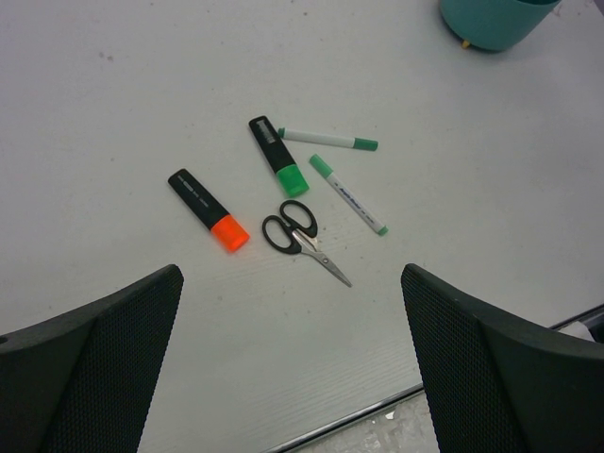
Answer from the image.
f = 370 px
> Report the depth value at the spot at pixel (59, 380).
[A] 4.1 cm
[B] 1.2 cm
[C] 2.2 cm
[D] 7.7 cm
D
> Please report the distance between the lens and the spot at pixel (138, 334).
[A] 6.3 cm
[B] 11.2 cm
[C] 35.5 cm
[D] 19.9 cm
B
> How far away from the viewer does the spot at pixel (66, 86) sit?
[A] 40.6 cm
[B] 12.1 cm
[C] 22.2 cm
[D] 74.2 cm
A
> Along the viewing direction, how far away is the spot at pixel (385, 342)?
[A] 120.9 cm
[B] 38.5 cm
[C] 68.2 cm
B
